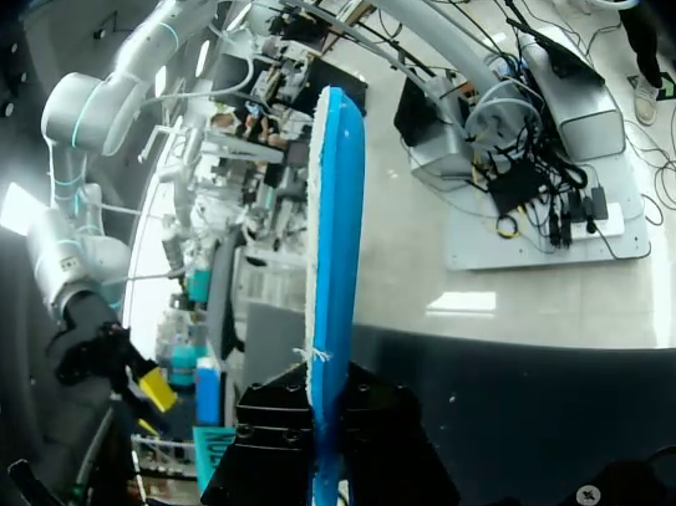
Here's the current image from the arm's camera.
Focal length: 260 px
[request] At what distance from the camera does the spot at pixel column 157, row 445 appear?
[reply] 244 centimetres
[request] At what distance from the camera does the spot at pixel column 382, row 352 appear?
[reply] 26 centimetres
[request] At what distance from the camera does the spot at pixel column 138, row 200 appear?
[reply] 415 centimetres
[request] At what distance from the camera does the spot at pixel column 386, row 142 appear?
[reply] 158 centimetres
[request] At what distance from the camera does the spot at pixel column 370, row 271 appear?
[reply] 147 centimetres
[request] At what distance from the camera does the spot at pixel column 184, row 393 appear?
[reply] 147 centimetres
